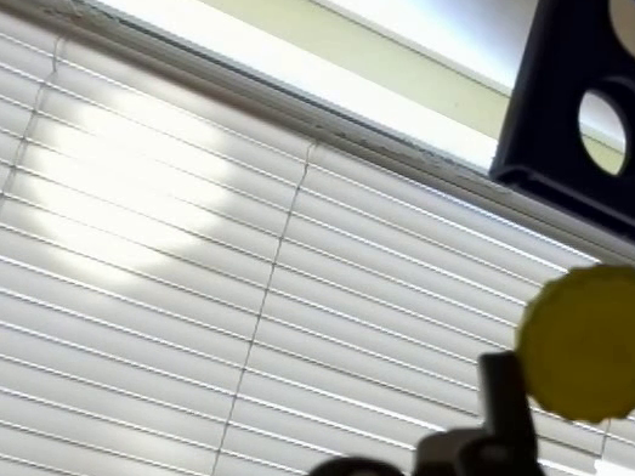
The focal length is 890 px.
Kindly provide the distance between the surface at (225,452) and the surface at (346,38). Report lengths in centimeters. 34.1 centimeters
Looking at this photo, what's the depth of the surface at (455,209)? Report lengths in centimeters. 73.1 centimeters
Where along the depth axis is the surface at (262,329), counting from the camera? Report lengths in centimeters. 67.6 centimeters
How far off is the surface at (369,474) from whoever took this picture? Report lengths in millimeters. 116 millimeters
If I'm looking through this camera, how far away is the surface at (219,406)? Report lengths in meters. 0.659 meters
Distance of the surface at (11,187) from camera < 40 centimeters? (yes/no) no
